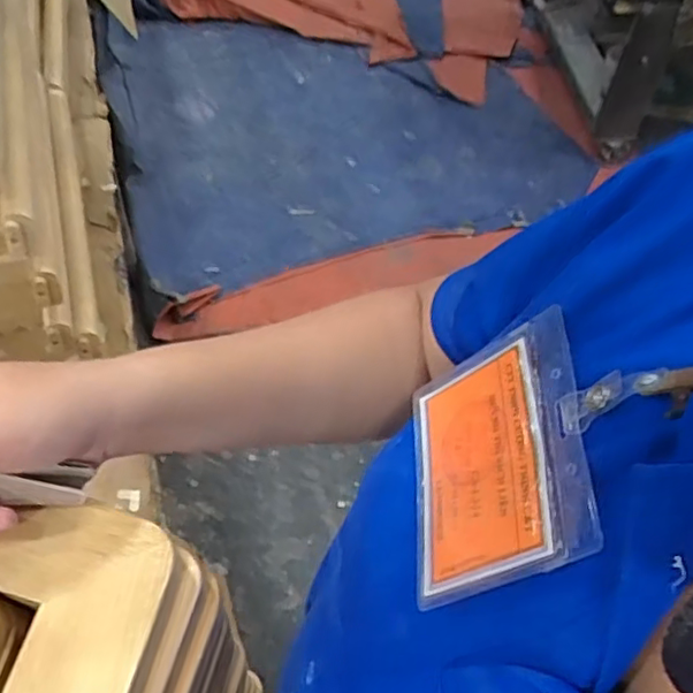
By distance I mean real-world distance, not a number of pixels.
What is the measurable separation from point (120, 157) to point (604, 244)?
5.741 ft

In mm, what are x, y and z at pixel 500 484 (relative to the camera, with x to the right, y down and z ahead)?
(58, 52, 266)

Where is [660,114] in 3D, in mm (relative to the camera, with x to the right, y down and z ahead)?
(996, -736, 2247)

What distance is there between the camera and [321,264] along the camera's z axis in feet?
6.293

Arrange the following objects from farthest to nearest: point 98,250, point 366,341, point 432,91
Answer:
point 432,91
point 98,250
point 366,341

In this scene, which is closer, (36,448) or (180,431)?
(36,448)

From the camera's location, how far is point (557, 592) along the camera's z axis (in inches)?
9.10

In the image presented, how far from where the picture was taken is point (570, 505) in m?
0.235

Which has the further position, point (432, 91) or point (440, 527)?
point (432, 91)

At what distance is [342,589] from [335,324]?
16.0 centimetres

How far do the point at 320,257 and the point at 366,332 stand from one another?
149.4cm

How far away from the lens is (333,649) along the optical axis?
349mm

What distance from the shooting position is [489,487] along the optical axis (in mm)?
270

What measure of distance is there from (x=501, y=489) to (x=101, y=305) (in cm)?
85.5

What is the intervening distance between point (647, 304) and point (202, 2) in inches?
95.72

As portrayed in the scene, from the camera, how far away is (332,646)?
0.350 meters

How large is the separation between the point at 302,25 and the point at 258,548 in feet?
5.808

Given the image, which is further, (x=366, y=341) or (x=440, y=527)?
(x=366, y=341)

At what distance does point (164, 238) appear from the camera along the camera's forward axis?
176.1 centimetres

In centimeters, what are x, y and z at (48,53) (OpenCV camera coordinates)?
(-49.3, -48.5, 117.3)

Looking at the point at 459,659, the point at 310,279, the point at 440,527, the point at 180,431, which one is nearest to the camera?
the point at 459,659

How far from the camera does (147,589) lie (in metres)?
0.335

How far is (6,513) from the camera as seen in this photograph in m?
0.324
